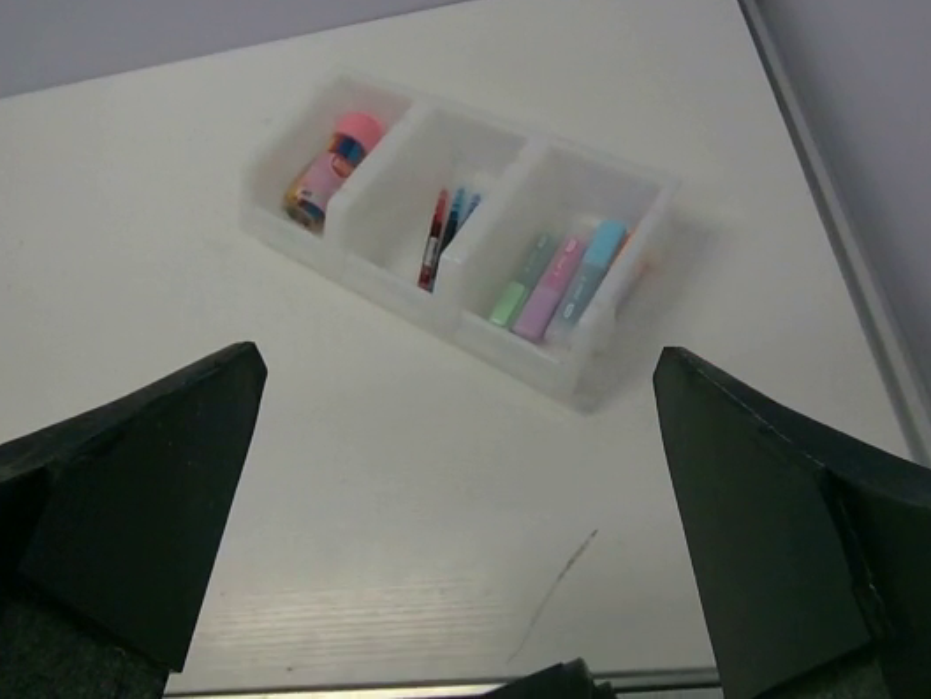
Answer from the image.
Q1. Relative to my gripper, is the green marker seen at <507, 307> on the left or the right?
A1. Right.

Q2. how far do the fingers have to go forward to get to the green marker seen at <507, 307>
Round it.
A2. 10 inches.

